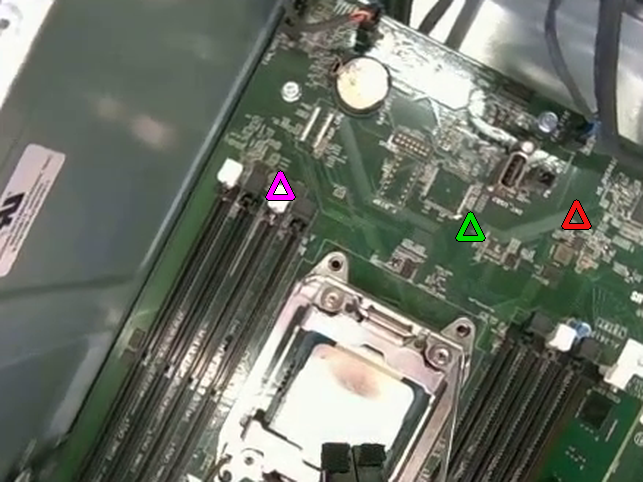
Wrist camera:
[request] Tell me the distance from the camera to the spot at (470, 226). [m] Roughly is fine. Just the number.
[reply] 0.23
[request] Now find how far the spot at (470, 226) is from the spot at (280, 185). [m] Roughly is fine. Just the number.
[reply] 0.08
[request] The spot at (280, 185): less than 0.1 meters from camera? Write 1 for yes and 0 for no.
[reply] 0
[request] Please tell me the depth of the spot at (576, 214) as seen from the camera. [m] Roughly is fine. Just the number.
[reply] 0.23
